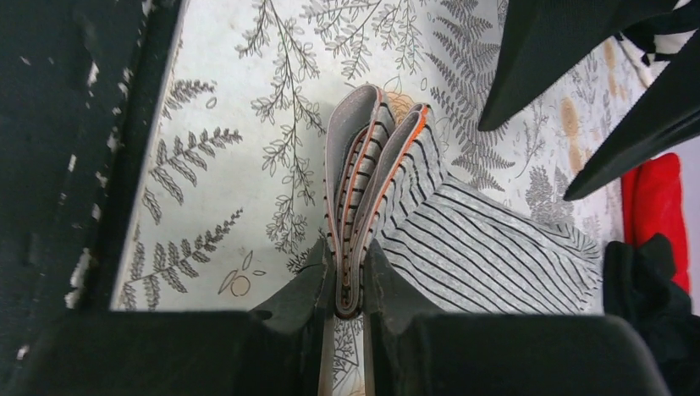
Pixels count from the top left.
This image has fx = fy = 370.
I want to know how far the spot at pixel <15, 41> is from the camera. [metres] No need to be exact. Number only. 0.10
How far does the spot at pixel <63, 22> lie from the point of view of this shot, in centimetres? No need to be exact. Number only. 11
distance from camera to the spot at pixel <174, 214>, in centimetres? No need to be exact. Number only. 12
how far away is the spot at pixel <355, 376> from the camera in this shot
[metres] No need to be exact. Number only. 0.16
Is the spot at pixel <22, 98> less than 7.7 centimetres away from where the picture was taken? no
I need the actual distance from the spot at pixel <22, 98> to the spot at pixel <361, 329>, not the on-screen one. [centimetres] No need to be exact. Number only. 15
